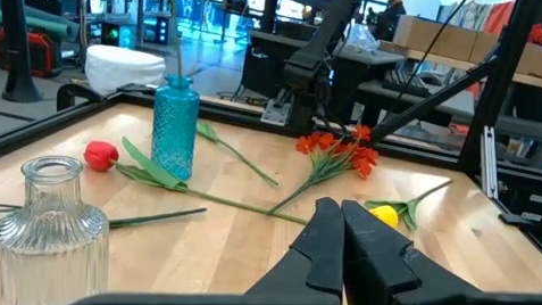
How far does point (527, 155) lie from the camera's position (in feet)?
9.813

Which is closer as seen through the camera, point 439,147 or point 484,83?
point 484,83

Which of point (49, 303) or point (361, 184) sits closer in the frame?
point (49, 303)

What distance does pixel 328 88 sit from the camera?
736 millimetres

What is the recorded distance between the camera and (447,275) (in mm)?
60

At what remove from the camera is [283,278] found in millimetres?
63

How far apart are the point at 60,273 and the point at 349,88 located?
3.861 feet

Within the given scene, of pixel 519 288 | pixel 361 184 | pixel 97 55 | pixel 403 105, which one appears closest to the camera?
pixel 519 288

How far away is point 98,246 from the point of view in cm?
24.6

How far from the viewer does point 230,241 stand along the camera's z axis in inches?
15.62

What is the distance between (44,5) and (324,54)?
429.5 centimetres

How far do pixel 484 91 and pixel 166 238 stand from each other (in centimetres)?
68.9

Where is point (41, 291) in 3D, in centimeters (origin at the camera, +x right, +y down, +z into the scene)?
(-13.7, 8.4, 23.1)

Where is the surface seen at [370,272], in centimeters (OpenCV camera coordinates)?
(1.9, 2.3, 6.9)

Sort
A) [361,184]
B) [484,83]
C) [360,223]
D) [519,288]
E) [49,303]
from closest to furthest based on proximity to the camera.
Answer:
[360,223]
[49,303]
[519,288]
[361,184]
[484,83]

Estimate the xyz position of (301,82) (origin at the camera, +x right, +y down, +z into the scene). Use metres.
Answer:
(0.061, -0.137, 0.724)

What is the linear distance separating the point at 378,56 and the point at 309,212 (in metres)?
1.114

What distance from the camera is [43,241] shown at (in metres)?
0.229

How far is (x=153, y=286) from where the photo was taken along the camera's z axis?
320mm

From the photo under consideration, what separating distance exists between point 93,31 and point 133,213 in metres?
4.366

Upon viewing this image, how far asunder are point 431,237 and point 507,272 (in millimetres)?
99

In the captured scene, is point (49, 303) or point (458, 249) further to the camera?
point (458, 249)

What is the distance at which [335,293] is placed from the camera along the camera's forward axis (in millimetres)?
58
